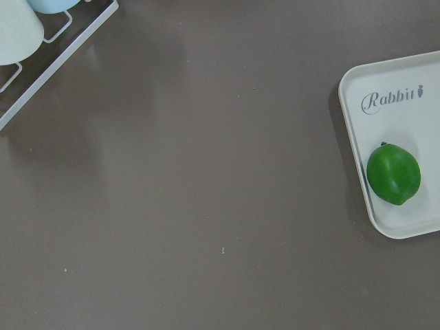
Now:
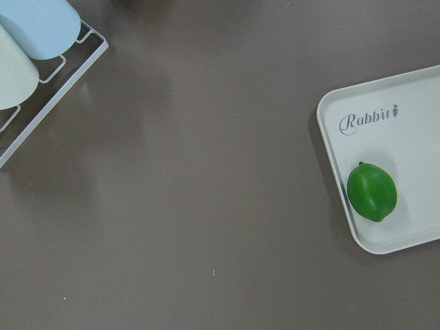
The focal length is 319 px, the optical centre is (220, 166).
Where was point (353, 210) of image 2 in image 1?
[371, 192]
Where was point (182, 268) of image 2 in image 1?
[190, 245]
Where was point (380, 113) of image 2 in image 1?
[405, 92]
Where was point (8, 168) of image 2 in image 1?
[8, 131]
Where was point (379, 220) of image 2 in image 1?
[400, 203]
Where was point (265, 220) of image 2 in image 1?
[279, 199]
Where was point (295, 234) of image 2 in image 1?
[310, 215]
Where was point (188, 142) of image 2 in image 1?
[201, 114]
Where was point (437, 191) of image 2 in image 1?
out of view
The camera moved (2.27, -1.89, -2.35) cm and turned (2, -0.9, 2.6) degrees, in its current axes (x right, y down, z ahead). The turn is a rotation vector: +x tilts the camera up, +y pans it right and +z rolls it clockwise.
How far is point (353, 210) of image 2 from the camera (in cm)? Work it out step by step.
In image 1: (371, 192)
Lens distortion: small
Corrected for the turn = (371, 192) rotated by (-2, 0.9, -2.6) degrees = (379, 196)
Disparity in x = 379 - 353 = 26 px
Pixels from centre = 379 - 220 = 159 px
Depth = (focal length * move right - pixels from centre * move ahead) / disparity = (319 * 2.27 - 159 * (-2.35)) / 26 = (724.13 - (-373.65)) / 26 = 1097.78 / 26 = 42.2 cm
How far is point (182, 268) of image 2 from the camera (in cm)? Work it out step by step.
In image 1: (190, 245)
Lens distortion: small
Corrected for the turn = (190, 245) rotated by (-2, 0.9, -2.6) degrees = (199, 258)
Disparity in x = 199 - 182 = 17 px
Pixels from centre = 199 - 220 = -21 px
Depth = (focal length * move right - pixels from centre * move ahead) / disparity = (319 * 2.27 - (-21) * (-2.35)) / 17 = (724.13 - 49.35) / 17 = 674.78 / 17 = 39.7 cm
